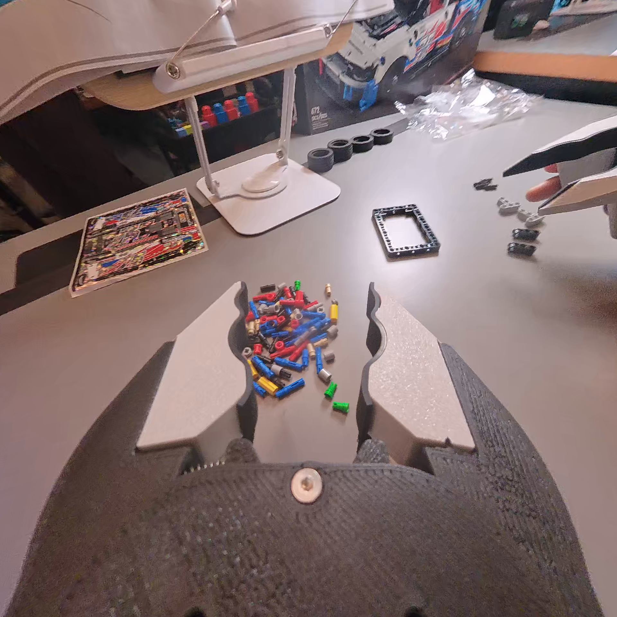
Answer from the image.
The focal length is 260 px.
- What is the depth value of the surface at [199, 453] (m)?
- Its depth is about 0.062 m.
- What's the depth of the surface at [227, 31] in this frame (m)?
- I'd say 0.243 m.
- camera distance: the surface at [219, 486] less than the surface at [394, 77]?
- Yes.
- Length of the straight line joining the surface at [227, 31] and the surface at [535, 192] (m)?
- Just about 0.327 m.
- Could you estimate how far the surface at [535, 192] is from the camera (m)?
- Roughly 0.244 m.
- between the surface at [305, 335] and the surface at [30, 263] which is further from camera
- The surface at [30, 263] sits farther back.
- Could you tell me how far apart the surface at [199, 453] and the surface at [30, 263] really are (m)?
- I'd say 0.472 m.
